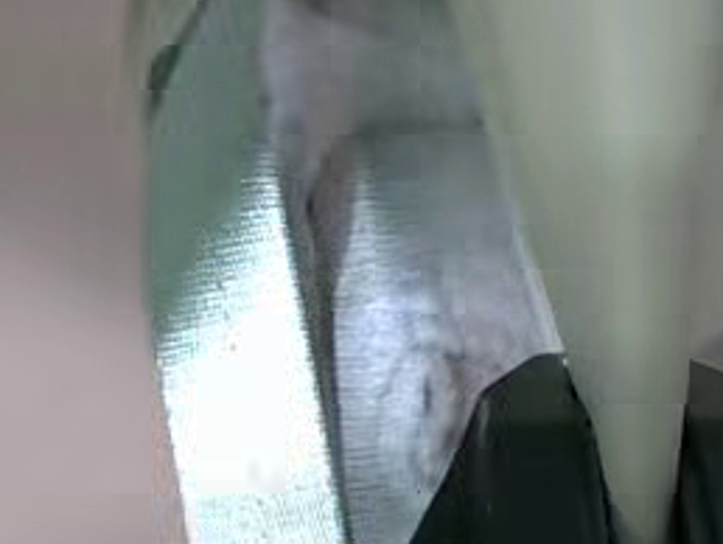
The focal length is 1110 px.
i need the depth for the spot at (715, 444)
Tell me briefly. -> The distance from the camera to the spot at (715, 444) is 7.0cm.
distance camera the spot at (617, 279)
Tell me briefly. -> The distance between the lens and the spot at (617, 279) is 7.2cm.
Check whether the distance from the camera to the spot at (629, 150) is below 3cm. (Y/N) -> N
